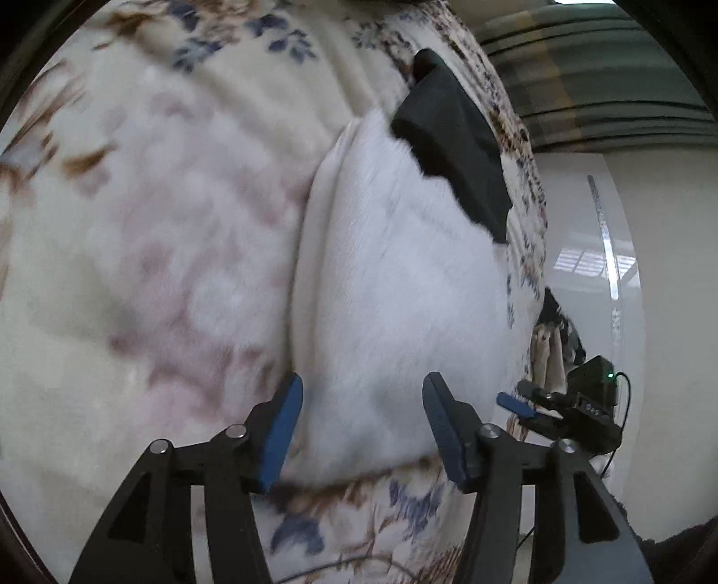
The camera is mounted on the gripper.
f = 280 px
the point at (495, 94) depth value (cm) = 61.8
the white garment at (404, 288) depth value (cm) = 18.0
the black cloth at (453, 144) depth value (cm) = 30.2
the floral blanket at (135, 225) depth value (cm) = 9.8
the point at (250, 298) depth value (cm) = 14.3
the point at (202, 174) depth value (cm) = 12.4
